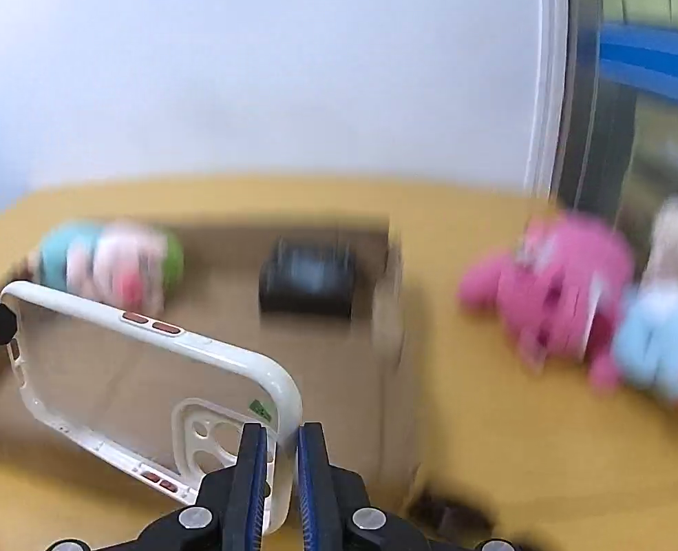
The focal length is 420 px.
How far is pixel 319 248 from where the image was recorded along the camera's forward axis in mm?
534

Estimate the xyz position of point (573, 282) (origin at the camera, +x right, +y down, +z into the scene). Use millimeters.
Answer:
(261, 2, 421)

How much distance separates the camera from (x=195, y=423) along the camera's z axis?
0.134m

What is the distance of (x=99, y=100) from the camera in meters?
0.859

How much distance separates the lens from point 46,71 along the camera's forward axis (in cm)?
79.7

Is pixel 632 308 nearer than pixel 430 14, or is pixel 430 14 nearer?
pixel 632 308

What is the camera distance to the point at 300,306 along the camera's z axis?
47.6 cm

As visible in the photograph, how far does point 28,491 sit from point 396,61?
969 millimetres

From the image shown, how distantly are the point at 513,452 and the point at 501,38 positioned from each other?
34.12 inches

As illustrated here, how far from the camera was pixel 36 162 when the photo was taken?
3.030ft

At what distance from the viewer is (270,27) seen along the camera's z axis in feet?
2.635

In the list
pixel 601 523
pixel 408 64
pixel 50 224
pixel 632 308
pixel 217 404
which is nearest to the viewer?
pixel 217 404

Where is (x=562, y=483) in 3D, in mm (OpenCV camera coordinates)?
(208, 176, 309)

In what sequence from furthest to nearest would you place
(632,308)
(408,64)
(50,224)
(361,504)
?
(408,64) → (50,224) → (632,308) → (361,504)

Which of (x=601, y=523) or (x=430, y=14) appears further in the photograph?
(x=430, y=14)

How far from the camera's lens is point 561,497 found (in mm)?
296

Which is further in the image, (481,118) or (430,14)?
(481,118)

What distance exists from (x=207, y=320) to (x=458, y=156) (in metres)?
0.740

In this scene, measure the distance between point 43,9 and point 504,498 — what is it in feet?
4.176

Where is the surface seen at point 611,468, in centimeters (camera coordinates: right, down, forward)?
(27.2, 17.3, 31.8)

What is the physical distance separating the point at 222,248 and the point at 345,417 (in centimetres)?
29.5

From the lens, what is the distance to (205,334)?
0.452m

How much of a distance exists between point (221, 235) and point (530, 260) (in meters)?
0.382
